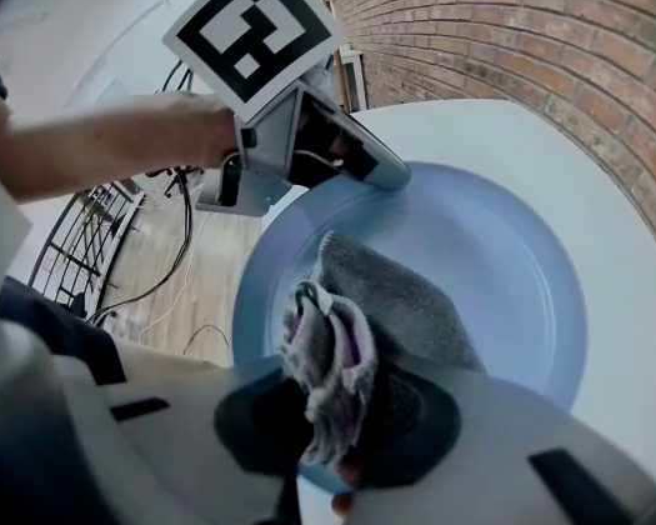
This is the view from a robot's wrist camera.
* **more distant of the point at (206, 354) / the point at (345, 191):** the point at (206, 354)
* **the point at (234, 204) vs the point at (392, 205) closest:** the point at (234, 204)
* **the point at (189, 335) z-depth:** 110.7 cm
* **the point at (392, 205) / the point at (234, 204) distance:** 14.1 cm
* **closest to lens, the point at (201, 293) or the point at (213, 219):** the point at (201, 293)
